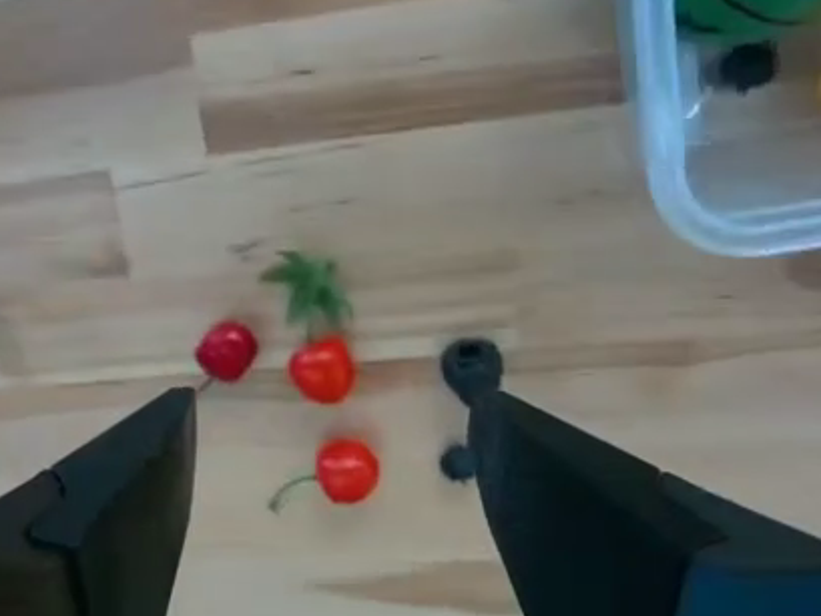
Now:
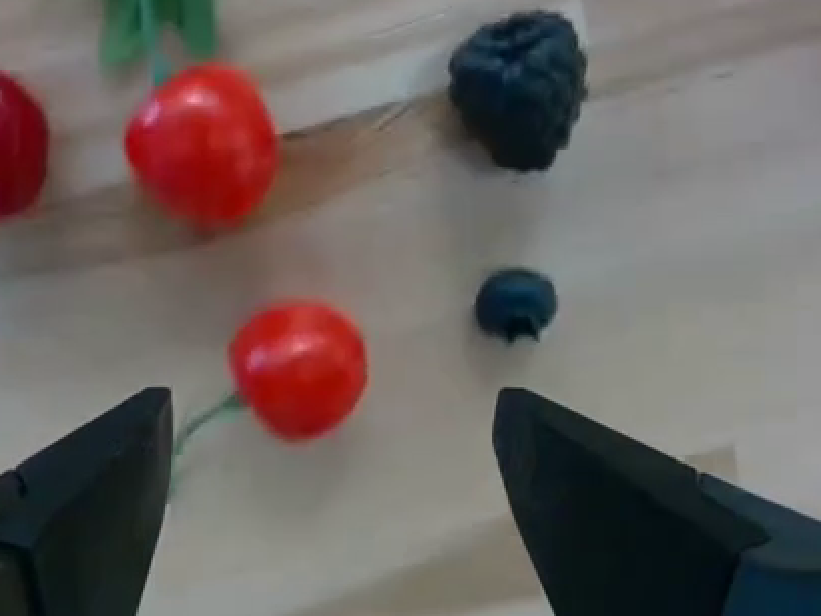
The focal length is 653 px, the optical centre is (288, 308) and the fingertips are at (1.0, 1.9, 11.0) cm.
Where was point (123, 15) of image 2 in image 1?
[299, 300]
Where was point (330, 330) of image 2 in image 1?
[363, 459]
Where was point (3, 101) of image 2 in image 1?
[242, 341]
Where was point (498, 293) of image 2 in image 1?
[451, 458]
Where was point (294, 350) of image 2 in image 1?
[346, 464]
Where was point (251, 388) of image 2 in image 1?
[322, 474]
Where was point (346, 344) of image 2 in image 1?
[370, 466]
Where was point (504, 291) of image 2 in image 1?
[454, 458]
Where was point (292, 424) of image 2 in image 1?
[339, 495]
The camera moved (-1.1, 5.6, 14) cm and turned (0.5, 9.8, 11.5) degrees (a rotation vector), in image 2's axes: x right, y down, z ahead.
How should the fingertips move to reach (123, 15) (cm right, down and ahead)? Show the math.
Same point in image 1: (299, 300)
Lens distortion: small
Corrected for the turn = (299, 300) rotated by (-0.5, -9.8, -11.5) degrees = (186, 315)
Parallax in y = 315 - 15 = 300 px
Pixels from centre = 315 - 308 = 7 px
Depth = (focal length * move down - pixels from centre * move ahead) / parallax = (653 * 5.6 - 7 * 14) / 300 = (3656.8 - 98) / 300 = 3558.8 / 300 = 11.9 cm
Right of the camera = (x - centre x) * depth / focal length = (123 - 288) * 11.9 / 653 = -3.0 cm
Down from the camera = (y - centre y) * depth / focal length = (15 - 308) * 11.9 / 653 = -5.3 cm
From the fingertips = (right, down, depth) - fingertips = (-3.0, -5.3, 11.9) - (1.0, 1.9, 11.0) = (-4.0, -7.2, 0.9) cm
Between the fingers? no
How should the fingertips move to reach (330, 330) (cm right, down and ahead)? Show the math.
Same point in image 1: (363, 459)
Lens distortion: small
Corrected for the turn = (363, 459) rotated by (-0.5, -9.8, -11.5) degrees = (281, 457)
Parallax in y = 457 - 330 = 127 px
Pixels from centre = 457 - 308 = 149 px
Depth = (focal length * move down - pixels from centre * move ahead) / parallax = (653 * 5.6 - 149 * 14) / 127 = (3656.8 - 2086) / 127 = 1570.8 / 127 = 12.4 cm
Right of the camera = (x - centre x) * depth / focal length = (330 - 288) * 12.4 / 653 = 0.8 cm
Down from the camera = (y - centre y) * depth / focal length = (330 - 308) * 12.4 / 653 = 0.4 cm
From the fingertips = (right, down, depth) - fingertips = (0.8, 0.4, 12.4) - (1.0, 1.9, 11.0) = (-0.2, -1.5, 1.4) cm
Between the fingers? no
